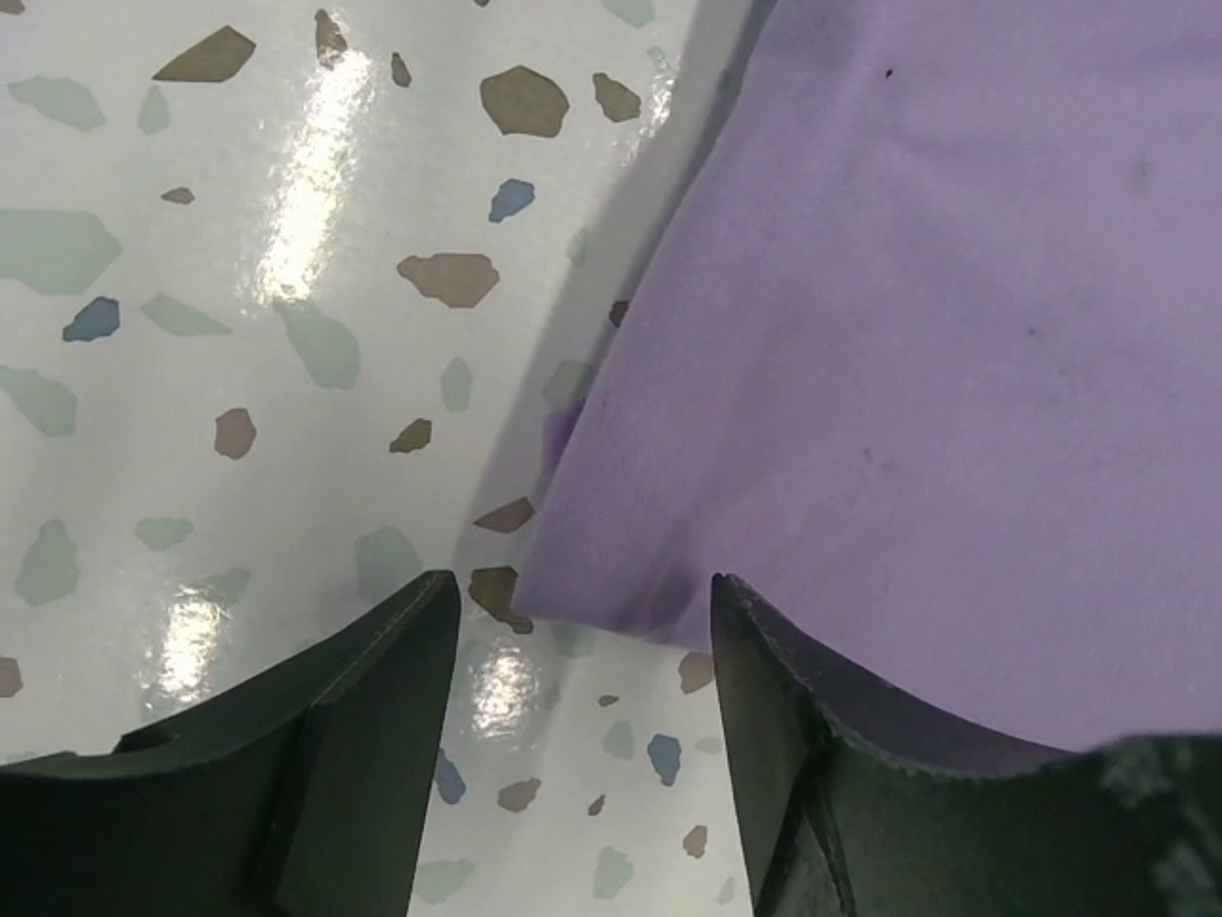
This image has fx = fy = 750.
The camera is 168 millimetres above the table.
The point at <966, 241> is 22 millimetres above the table.
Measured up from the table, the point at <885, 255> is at 19 millimetres.
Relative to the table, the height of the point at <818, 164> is 18 millimetres.
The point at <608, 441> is 19 millimetres above the table.
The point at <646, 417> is 20 millimetres above the table.
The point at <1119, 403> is 25 millimetres above the table.
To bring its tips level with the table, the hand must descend 32 millimetres.
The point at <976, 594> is 27 millimetres above the table.
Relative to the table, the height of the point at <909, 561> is 25 millimetres.
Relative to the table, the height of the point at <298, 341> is 0 millimetres.
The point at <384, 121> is 0 millimetres above the table.
